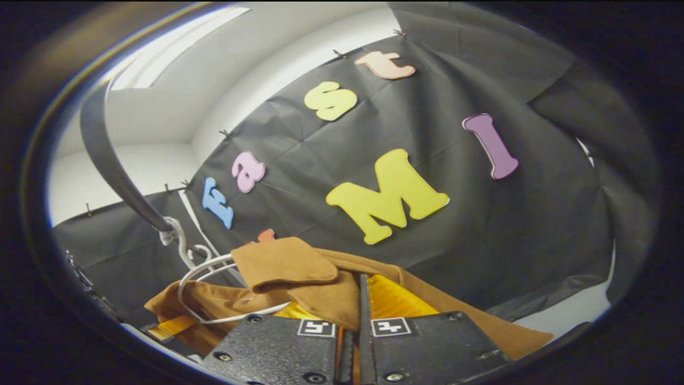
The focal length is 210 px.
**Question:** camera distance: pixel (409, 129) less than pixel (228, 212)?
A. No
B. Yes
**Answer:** B

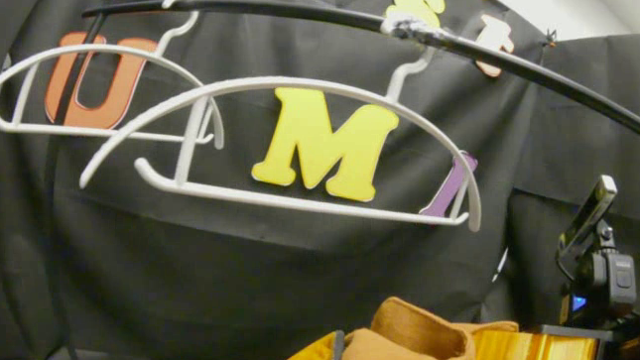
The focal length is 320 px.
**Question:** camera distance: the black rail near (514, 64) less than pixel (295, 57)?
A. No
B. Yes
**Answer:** B

